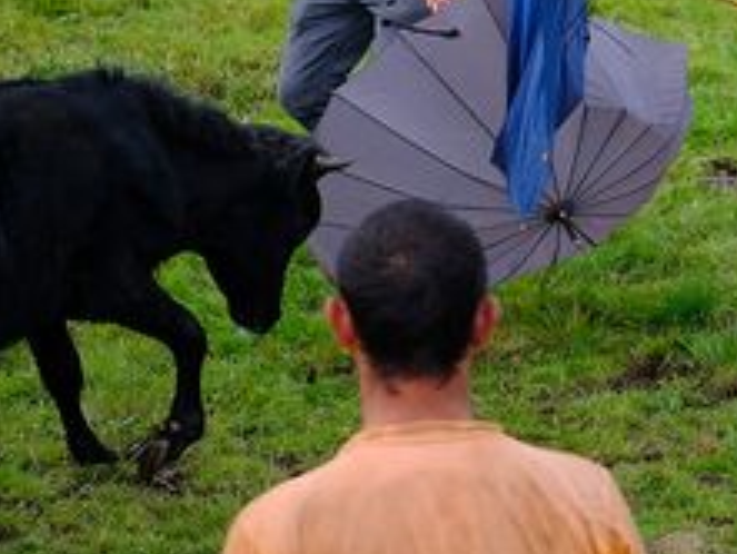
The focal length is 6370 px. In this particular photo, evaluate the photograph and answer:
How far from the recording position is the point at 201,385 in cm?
1555

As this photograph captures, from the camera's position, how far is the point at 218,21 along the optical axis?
21.2 meters

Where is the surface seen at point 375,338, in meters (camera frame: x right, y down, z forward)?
(0.01, 0.07, 7.54)

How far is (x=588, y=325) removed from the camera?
16.8 metres

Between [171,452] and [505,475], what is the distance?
23.5ft

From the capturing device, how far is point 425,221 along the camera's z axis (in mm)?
7728

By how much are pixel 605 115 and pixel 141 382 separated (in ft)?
4.45

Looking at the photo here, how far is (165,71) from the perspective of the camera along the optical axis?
20.3 meters

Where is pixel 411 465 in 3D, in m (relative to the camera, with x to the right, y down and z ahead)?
(0.05, 0.22, 7.45)

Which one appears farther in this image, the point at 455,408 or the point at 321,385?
the point at 321,385

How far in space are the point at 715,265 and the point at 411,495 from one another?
33.5ft

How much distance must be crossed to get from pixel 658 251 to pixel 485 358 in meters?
1.41

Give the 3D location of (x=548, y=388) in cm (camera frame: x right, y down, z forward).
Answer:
(45, 28, 1597)

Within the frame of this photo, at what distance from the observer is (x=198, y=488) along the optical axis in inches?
577

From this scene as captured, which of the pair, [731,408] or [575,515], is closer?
[575,515]

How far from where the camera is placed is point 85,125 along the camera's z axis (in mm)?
14214

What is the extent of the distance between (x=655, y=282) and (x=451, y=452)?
32.4 ft

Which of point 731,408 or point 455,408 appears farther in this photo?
point 731,408

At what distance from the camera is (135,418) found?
15.5 m

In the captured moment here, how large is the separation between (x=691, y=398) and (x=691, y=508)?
56.0 inches

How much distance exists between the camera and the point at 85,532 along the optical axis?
46.5 feet
